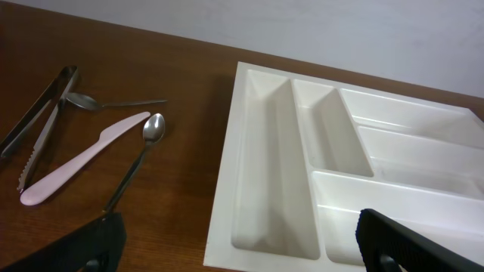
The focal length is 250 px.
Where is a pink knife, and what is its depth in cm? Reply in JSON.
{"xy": [42, 189], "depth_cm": 23.1}
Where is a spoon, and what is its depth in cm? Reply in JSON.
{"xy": [153, 129], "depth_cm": 30.7}
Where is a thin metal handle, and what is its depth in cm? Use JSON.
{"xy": [125, 182], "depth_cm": 26.1}
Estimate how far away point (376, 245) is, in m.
0.083
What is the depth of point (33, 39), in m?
0.441
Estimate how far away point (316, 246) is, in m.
0.199
